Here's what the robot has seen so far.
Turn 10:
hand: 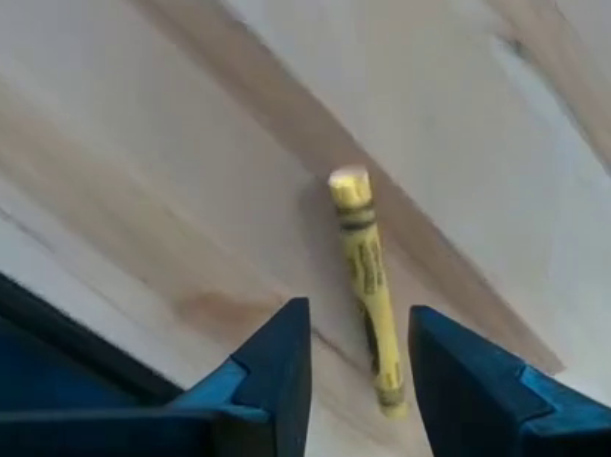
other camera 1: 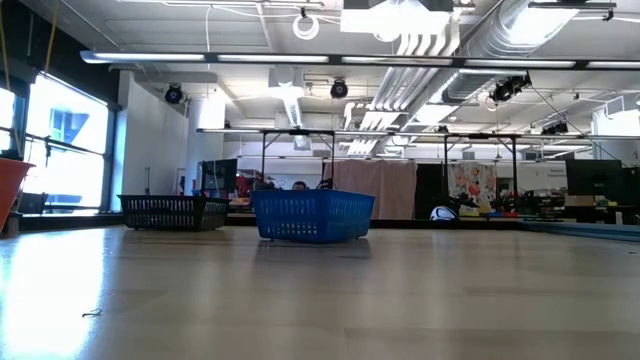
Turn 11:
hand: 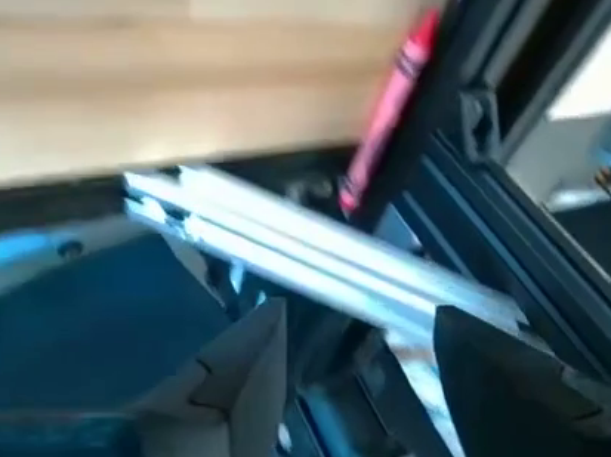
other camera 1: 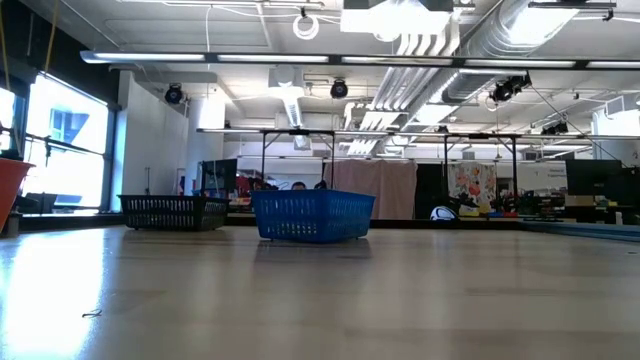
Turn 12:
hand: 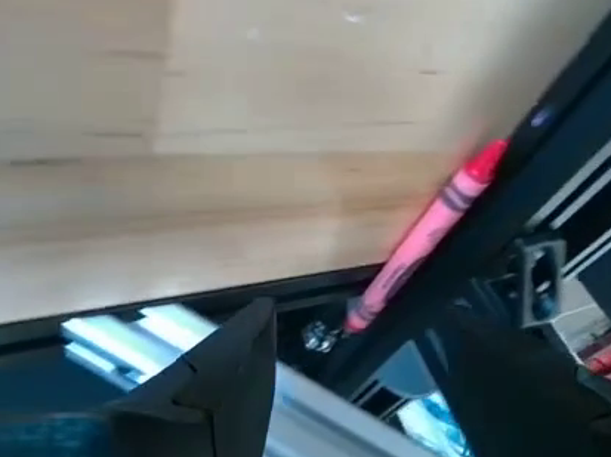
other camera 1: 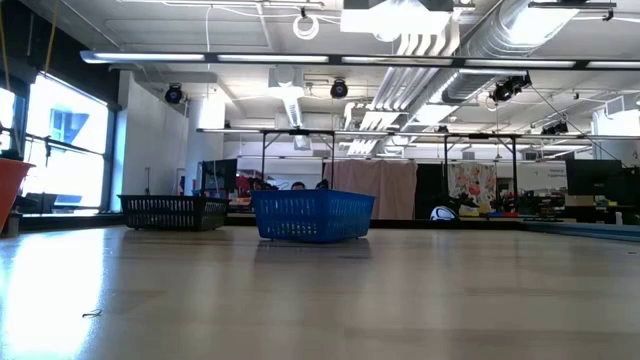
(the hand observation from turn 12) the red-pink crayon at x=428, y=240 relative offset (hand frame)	Right by 21 mm, then up by 3 mm, then forward by 45 mm
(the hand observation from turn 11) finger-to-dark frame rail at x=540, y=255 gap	77 mm
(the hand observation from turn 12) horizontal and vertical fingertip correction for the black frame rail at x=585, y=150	Right by 53 mm, then up by 35 mm
